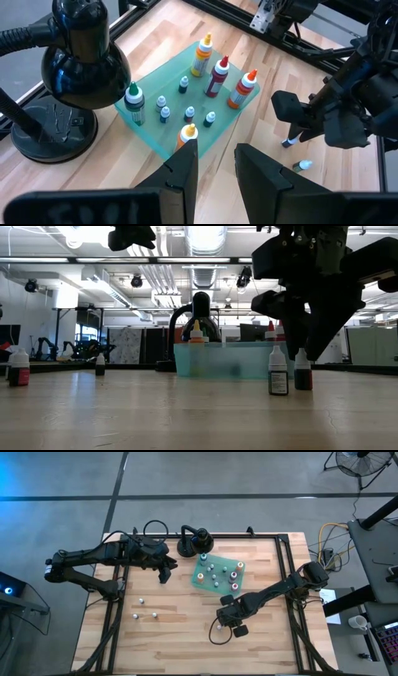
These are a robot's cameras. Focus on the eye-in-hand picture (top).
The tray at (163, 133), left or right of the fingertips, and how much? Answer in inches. Best guess: 3.4 inches to the left.
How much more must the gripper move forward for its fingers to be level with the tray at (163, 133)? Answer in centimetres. 27.6 centimetres ahead.
